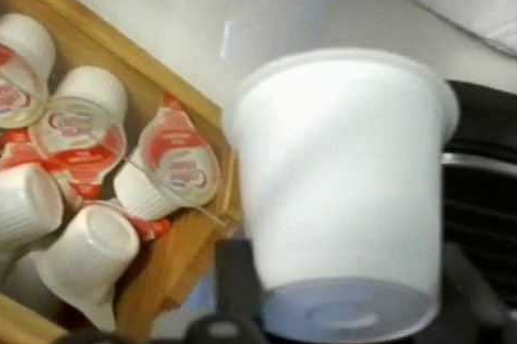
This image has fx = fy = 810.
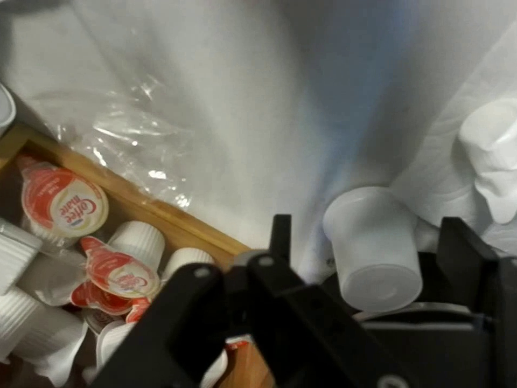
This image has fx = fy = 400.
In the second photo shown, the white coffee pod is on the right.
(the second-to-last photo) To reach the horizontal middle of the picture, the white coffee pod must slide right.
